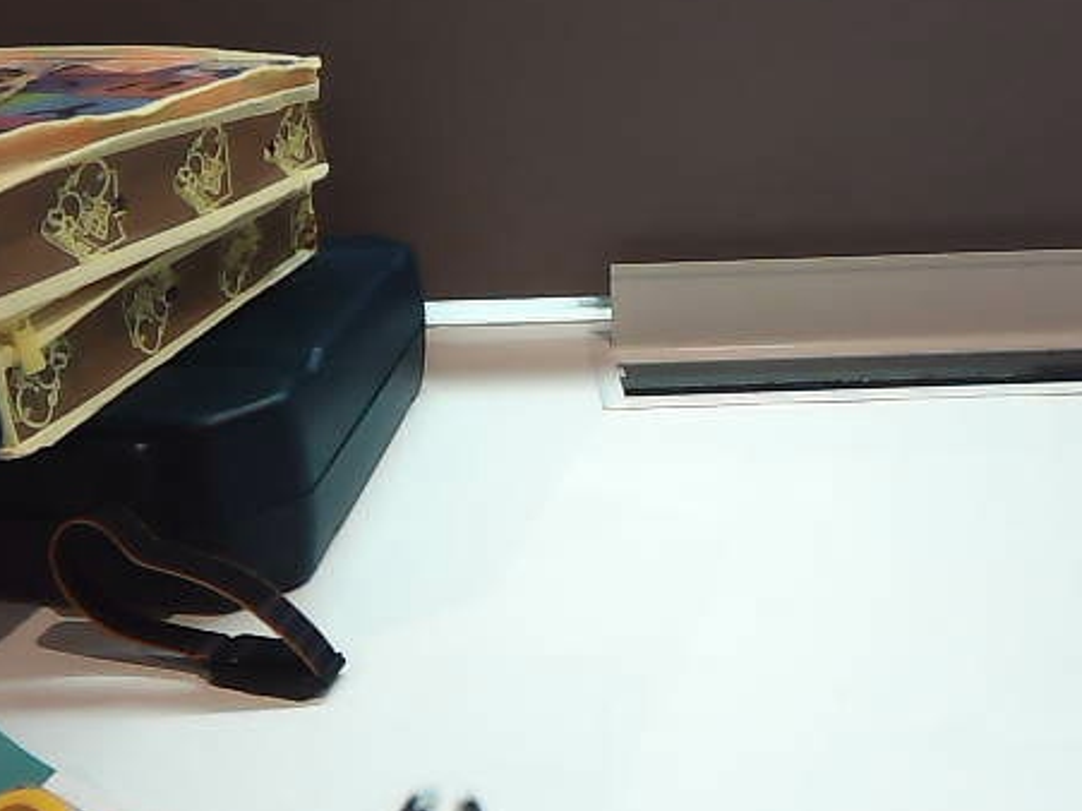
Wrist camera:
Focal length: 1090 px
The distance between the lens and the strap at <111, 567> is 42.5 centimeters.
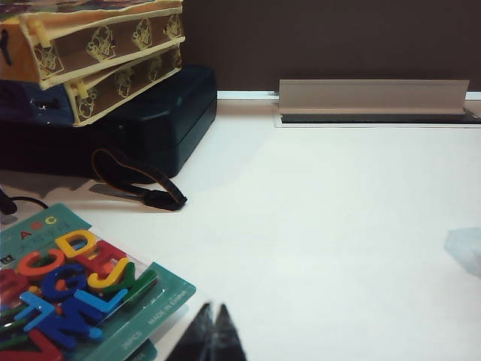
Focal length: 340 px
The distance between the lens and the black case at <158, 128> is 40.5 centimeters.
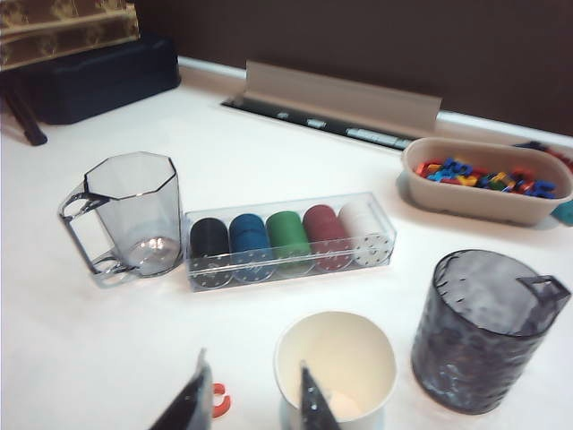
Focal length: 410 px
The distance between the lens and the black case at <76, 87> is 65.7 centimeters.
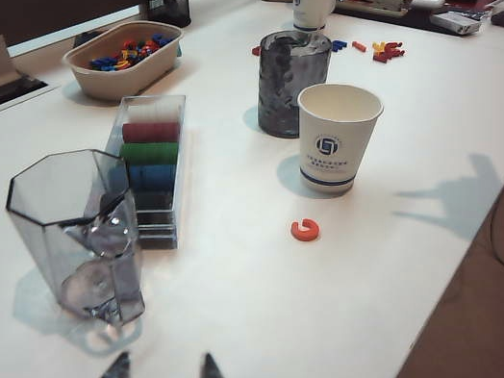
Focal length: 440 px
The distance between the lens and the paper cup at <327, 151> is 39.0 centimeters.
